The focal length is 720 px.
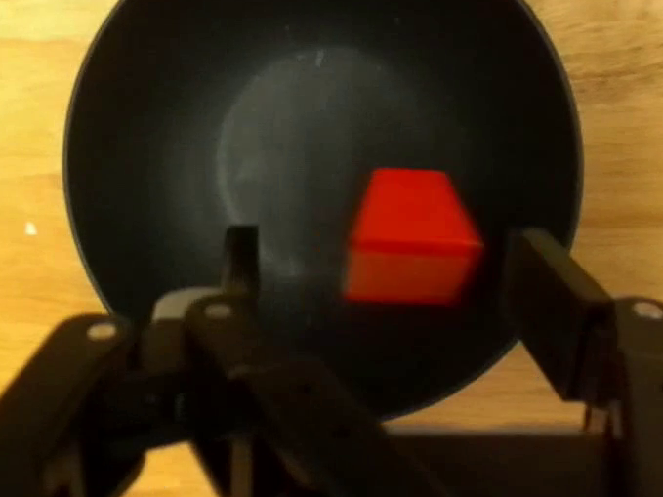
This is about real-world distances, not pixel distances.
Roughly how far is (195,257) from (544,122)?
0.468 ft

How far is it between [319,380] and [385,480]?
2.2cm

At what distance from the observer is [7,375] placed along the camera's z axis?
1.106 ft

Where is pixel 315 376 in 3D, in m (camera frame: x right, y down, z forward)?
(-0.002, 0.017, 0.098)

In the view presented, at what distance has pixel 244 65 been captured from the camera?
286mm

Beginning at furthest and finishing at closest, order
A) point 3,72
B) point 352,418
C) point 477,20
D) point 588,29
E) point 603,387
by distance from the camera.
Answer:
point 3,72 > point 588,29 > point 477,20 > point 603,387 > point 352,418

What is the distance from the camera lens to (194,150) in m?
0.293

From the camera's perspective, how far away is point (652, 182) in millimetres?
281

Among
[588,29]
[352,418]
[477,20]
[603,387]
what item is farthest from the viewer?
[588,29]

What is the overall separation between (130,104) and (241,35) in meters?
0.052

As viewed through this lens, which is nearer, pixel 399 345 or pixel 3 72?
pixel 399 345

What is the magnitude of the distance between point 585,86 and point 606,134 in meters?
0.020

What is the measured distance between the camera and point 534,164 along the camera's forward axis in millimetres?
245

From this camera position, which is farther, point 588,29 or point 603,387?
point 588,29

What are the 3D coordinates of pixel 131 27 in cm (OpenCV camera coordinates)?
(-7.1, -7.8, 24.4)

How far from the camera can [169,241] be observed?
0.929ft

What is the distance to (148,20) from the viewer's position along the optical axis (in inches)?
9.74

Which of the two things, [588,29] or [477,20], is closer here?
[477,20]

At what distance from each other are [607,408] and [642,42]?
206mm

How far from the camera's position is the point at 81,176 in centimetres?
24.9

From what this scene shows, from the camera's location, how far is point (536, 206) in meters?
0.244

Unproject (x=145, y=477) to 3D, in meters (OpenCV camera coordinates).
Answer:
(-0.088, 0.108, 0.335)

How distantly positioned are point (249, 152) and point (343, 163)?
0.129ft
